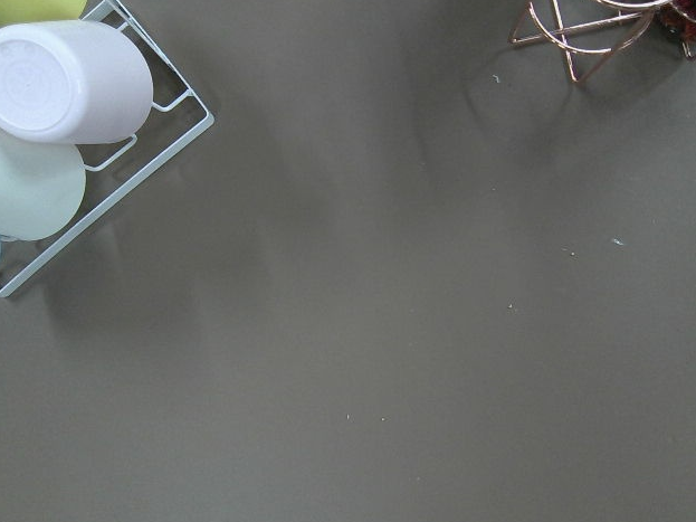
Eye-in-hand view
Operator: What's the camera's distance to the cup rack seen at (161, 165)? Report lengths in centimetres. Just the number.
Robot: 42.2
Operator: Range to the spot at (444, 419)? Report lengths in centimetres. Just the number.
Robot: 39.9
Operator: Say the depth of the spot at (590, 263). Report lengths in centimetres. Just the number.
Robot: 39.6
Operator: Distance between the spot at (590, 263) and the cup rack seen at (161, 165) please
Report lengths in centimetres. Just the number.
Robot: 34.7
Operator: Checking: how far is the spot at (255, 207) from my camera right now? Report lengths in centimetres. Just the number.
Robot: 41.5
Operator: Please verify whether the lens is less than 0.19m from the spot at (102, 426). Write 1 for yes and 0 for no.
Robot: 0
